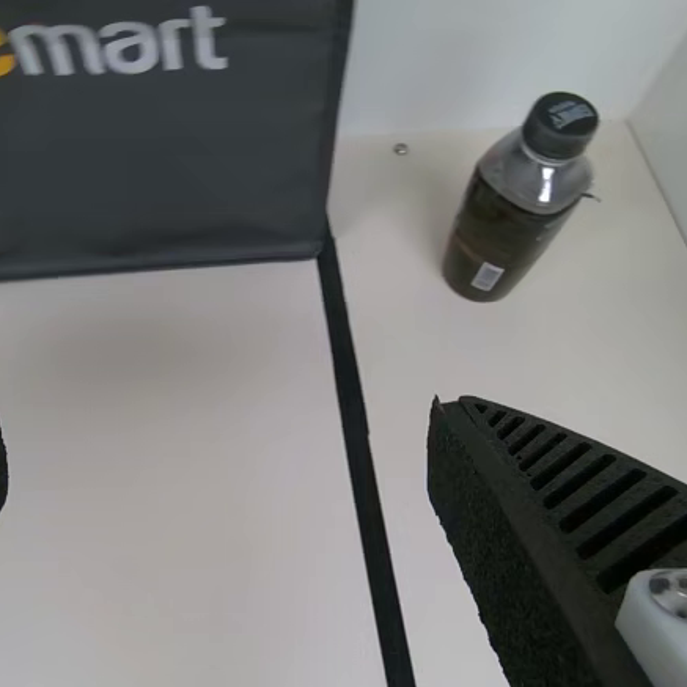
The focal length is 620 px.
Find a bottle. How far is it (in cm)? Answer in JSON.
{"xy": [533, 176], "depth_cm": 38.5}
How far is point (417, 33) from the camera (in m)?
0.490
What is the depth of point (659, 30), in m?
0.507
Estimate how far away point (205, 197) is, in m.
0.450
